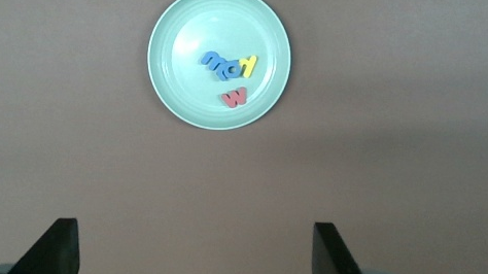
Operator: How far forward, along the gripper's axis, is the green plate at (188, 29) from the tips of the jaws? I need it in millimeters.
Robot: ~423 mm
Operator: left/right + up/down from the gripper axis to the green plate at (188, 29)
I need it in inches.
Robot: 1.5 in left, 4.5 in up
